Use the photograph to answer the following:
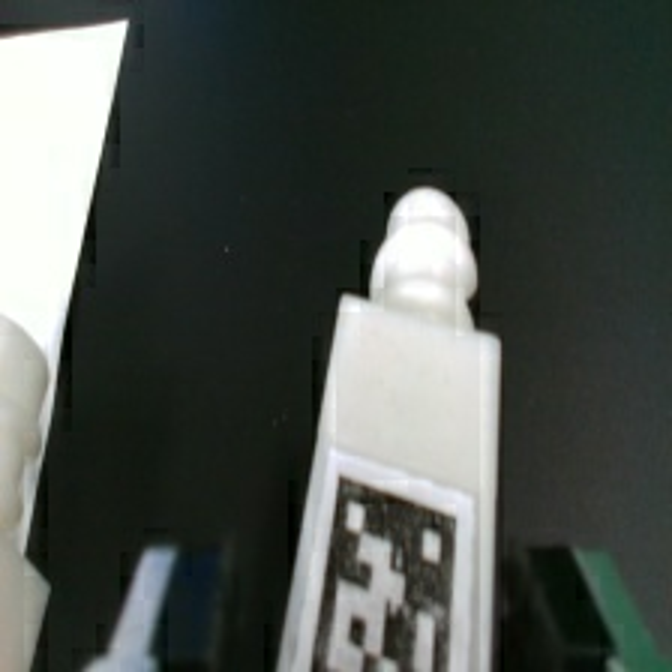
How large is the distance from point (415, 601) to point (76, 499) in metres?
0.09

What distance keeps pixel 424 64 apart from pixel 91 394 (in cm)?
12.2

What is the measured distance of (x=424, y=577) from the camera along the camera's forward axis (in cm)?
7.2

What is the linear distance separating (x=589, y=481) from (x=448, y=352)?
1.90 inches

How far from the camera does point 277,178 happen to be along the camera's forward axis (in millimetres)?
151

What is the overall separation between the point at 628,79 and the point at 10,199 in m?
0.20

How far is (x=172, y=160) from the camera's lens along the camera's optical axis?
15.6cm

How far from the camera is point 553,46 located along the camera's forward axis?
16.8 cm

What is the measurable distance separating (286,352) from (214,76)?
76mm

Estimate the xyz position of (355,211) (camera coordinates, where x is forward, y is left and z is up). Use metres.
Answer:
(0.144, -0.004, 0.020)

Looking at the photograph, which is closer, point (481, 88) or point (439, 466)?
point (439, 466)

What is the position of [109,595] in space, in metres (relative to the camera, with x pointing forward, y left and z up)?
(0.106, 0.051, -0.033)

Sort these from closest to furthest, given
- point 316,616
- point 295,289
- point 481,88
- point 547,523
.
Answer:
point 316,616 → point 547,523 → point 295,289 → point 481,88

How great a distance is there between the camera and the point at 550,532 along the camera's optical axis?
107 mm

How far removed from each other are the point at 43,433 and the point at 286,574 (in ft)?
0.22

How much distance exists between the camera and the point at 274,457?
0.380 feet

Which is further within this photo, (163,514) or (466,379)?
(163,514)

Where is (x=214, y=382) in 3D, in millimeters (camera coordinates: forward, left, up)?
(124, 33, -8)

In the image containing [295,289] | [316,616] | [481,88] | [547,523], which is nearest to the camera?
[316,616]

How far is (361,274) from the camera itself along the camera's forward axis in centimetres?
13.5

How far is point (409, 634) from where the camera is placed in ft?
0.23

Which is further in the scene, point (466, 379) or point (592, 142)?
point (592, 142)

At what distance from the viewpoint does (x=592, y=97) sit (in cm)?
15.8
